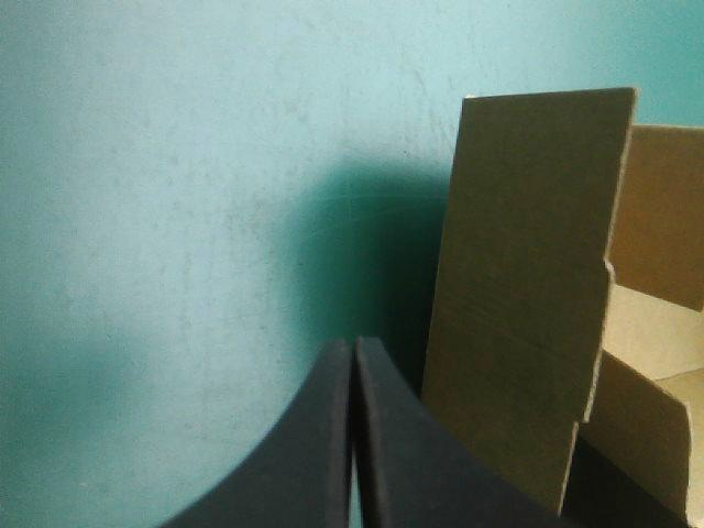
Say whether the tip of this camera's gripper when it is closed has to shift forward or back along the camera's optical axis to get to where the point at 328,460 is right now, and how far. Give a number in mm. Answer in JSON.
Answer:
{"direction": "back", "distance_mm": 47}

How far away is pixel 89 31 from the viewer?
24.6cm

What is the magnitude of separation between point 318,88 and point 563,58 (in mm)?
225

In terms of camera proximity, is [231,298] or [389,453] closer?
[389,453]

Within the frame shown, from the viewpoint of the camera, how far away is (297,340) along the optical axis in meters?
0.28

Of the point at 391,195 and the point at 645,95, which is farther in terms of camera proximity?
the point at 645,95

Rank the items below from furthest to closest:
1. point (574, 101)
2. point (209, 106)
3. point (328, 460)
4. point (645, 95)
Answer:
point (645, 95) > point (209, 106) > point (574, 101) > point (328, 460)

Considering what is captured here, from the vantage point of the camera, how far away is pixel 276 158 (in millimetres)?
287

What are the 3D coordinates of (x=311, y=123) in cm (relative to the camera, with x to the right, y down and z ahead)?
(-2.0, -6.3, 30.1)

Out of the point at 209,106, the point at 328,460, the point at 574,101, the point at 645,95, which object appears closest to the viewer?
the point at 328,460

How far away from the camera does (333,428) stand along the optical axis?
0.08 meters

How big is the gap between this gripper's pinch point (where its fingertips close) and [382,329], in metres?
0.19

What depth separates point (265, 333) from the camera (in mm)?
270

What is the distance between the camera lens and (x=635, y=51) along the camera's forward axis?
477mm

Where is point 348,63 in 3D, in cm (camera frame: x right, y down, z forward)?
(0.0, -10.2, 32.0)

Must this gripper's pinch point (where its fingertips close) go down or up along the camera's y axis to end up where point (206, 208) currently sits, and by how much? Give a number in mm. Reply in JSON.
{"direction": "up", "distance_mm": 45}

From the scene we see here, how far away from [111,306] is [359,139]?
160 millimetres

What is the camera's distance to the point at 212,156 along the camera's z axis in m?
0.27

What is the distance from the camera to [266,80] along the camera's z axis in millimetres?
290

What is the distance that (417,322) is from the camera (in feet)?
1.04

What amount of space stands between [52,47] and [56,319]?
0.12m

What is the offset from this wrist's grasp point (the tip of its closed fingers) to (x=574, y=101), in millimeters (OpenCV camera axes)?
(80, -81, 78)

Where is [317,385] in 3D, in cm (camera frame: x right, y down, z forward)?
(-0.5, 2.6, 9.5)

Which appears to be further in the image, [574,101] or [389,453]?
[574,101]

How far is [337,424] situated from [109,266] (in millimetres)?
184

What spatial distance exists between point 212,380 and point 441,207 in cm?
17.2

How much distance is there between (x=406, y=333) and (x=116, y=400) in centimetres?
15.5
